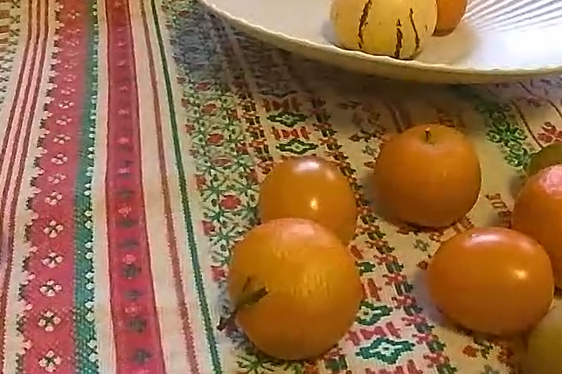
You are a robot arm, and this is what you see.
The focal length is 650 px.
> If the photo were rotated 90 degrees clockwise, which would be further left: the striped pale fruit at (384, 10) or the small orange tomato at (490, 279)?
the small orange tomato
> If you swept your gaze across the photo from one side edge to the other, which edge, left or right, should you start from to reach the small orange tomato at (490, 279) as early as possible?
right
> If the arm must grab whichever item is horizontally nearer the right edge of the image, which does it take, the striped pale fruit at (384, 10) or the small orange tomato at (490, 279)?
the small orange tomato
